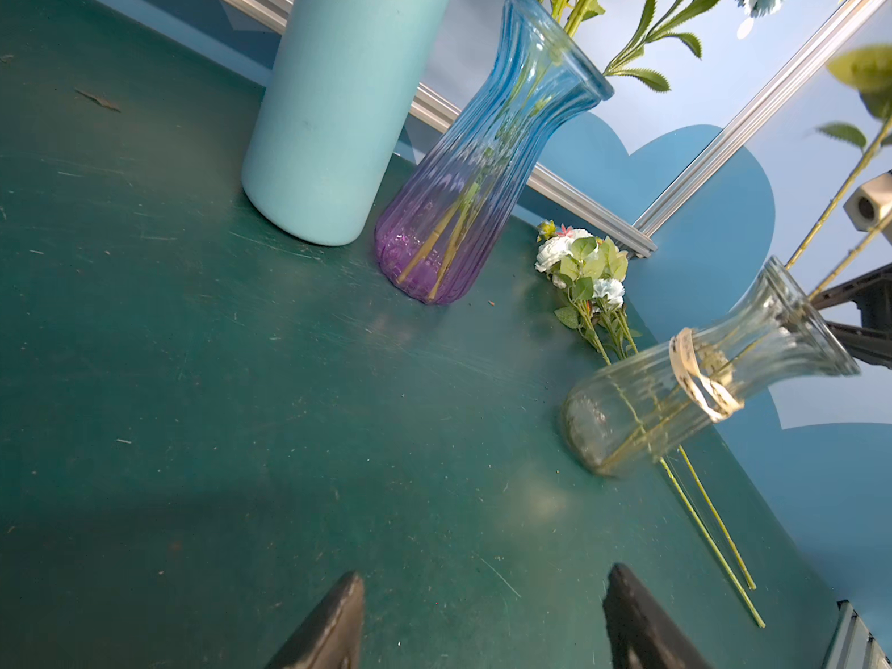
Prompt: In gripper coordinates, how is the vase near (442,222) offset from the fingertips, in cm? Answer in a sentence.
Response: You'd move 3.6 centimeters to the left, 3.5 centimeters up and 25.8 centimeters forward.

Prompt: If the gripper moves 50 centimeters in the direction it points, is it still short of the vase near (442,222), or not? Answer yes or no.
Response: no

